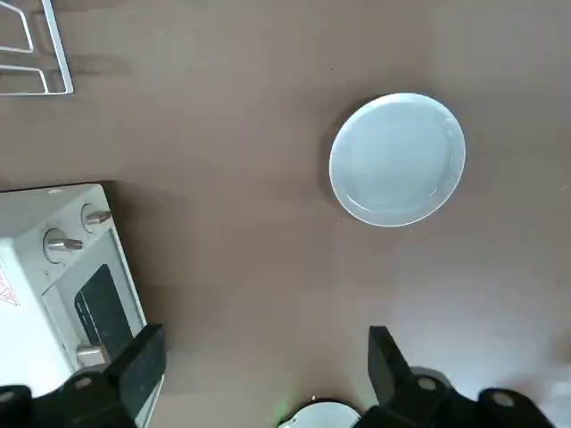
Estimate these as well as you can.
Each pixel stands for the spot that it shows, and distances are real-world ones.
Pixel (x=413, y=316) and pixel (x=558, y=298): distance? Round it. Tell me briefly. Measured point to point, pixel (x=413, y=316) and pixel (x=558, y=298) are 25cm apart.
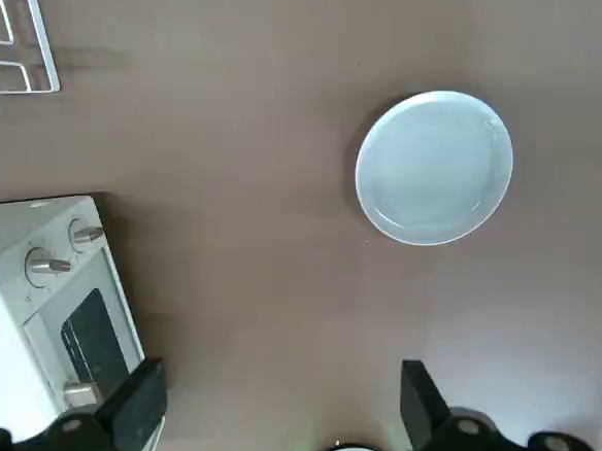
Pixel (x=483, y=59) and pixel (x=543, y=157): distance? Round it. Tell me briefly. Measured point to point, pixel (x=483, y=59) and pixel (x=543, y=157) are 14cm apart.
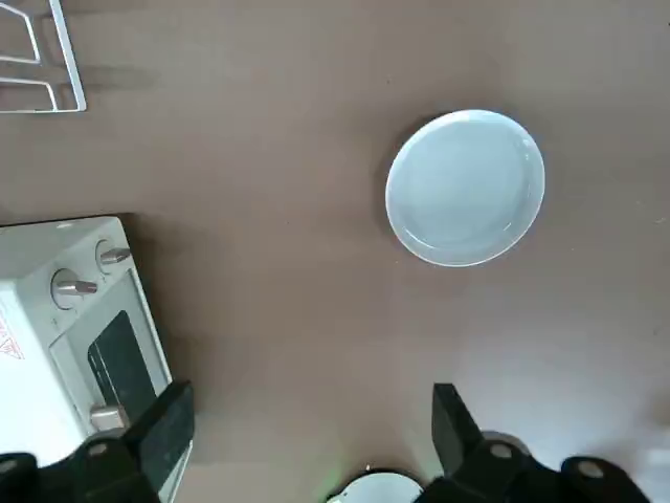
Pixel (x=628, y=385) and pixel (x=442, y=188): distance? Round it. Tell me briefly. Measured point to point, pixel (x=628, y=385) and pixel (x=442, y=188) are 44cm apart.
